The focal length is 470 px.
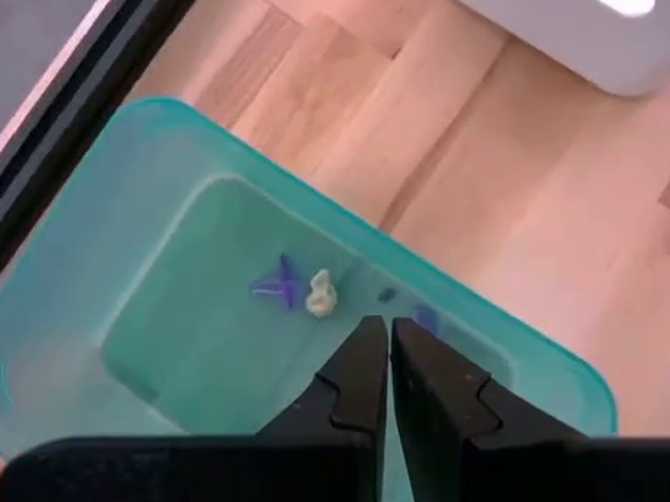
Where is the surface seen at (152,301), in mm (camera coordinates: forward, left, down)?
(218, 83, 23)

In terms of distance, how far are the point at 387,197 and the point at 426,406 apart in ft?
0.478

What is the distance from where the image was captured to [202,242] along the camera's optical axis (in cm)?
21.8

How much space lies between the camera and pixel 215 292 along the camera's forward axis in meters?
0.215

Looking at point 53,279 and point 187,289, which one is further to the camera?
point 187,289

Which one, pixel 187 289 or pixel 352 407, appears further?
pixel 187 289

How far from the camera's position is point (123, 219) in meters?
0.221

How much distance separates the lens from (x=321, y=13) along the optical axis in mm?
221

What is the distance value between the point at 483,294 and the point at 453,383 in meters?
0.140

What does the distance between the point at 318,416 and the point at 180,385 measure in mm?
171

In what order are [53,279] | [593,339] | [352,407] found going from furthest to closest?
[593,339]
[53,279]
[352,407]

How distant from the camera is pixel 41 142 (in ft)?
0.686

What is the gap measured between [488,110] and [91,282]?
196mm

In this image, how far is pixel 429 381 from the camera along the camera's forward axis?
0.073 m

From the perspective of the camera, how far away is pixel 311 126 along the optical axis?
21.7 cm

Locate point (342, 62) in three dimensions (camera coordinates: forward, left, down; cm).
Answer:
(21.8, -0.3, -8.7)

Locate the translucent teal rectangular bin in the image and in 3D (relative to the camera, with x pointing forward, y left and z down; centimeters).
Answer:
(66, 355), at (20.9, 11.8, 4.6)

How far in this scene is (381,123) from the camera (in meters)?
0.214
